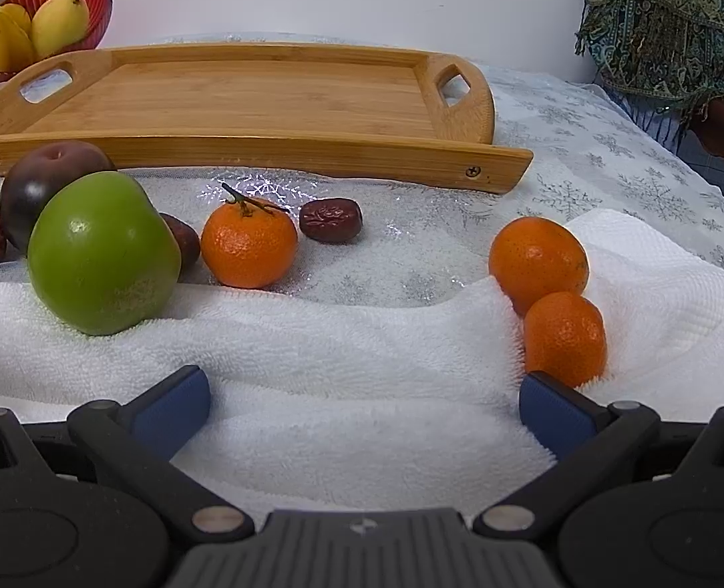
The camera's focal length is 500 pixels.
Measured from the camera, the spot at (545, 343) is 6.2 inches away.
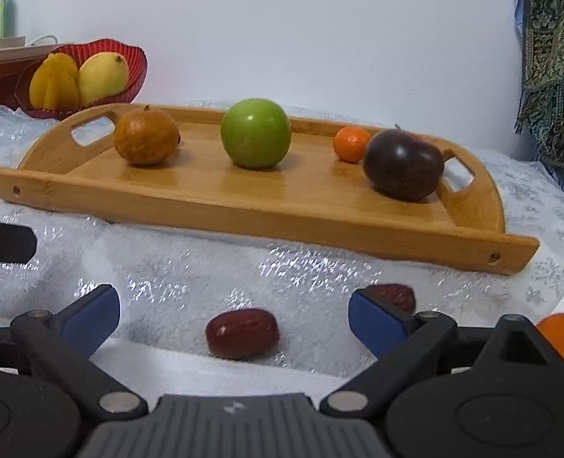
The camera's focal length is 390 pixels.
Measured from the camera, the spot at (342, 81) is 27.1 inches away.
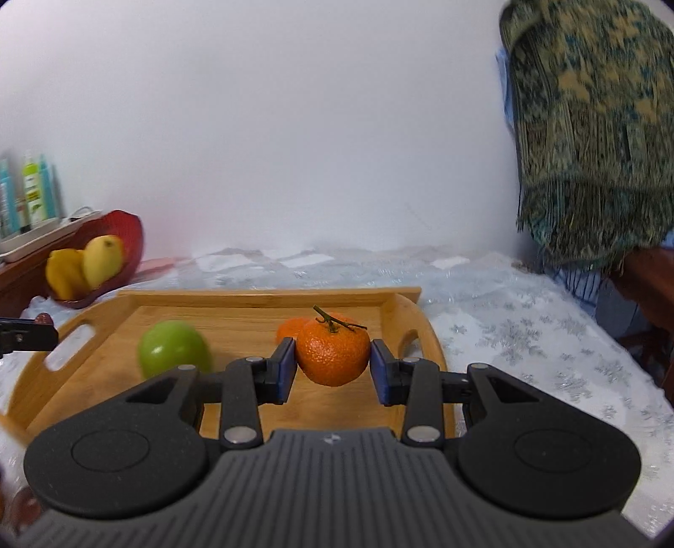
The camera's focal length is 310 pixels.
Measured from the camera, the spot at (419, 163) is 21.5 inches away.
